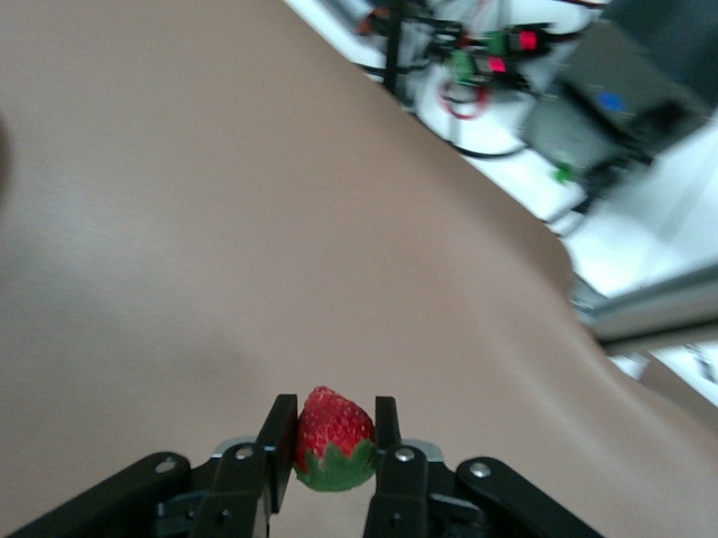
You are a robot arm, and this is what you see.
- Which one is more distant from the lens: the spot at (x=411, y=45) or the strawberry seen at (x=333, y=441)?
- The spot at (x=411, y=45) is the more distant one.
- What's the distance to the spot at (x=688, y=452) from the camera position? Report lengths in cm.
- 34.9 centimeters or so.
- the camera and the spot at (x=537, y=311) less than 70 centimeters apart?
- Yes.
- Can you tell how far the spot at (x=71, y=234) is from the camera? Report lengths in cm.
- Maybe 29.1 centimeters.
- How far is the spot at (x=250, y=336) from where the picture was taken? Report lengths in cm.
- The spot at (x=250, y=336) sits about 29.8 centimeters away.
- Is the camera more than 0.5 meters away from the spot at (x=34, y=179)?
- No.
